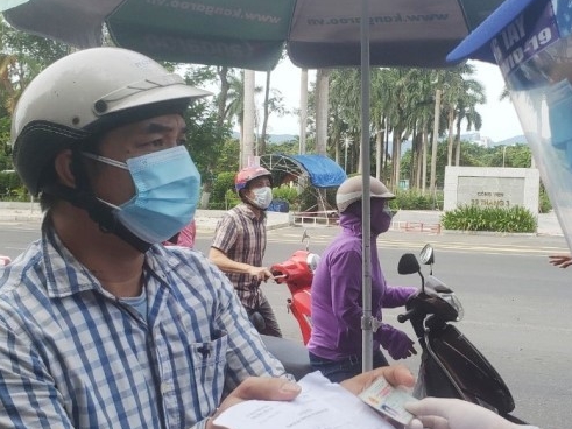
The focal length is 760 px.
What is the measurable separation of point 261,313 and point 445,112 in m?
48.6

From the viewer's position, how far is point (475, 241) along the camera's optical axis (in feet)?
62.9

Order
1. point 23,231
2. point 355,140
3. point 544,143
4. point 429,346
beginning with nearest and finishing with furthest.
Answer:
point 544,143, point 429,346, point 23,231, point 355,140

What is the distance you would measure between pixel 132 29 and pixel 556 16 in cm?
284

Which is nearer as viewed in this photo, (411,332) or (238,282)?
(238,282)

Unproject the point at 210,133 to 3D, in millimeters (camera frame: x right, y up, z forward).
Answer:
(-2721, 2950, 28236)

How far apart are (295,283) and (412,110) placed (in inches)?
1770

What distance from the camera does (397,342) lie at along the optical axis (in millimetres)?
3805

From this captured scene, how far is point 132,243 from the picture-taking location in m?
1.64

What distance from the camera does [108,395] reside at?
1.41 meters

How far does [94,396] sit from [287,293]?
315 inches

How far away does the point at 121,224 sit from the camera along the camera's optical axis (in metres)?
1.63

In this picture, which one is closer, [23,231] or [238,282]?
[238,282]

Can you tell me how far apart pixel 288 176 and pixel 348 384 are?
6092 millimetres

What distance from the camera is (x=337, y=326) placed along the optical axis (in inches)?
144

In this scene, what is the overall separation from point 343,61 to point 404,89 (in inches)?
1725

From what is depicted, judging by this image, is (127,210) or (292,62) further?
(292,62)

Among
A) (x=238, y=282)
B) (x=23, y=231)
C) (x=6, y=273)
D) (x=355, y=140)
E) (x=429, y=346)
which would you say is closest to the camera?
(x=6, y=273)

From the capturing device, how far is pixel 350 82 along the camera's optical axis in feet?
143

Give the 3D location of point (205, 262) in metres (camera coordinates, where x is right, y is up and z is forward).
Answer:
(-0.18, -0.11, 1.79)

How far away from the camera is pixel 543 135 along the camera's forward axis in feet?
3.75

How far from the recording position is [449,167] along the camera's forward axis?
83.5ft

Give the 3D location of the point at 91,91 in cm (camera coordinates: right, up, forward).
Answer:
(-38, 24, 154)
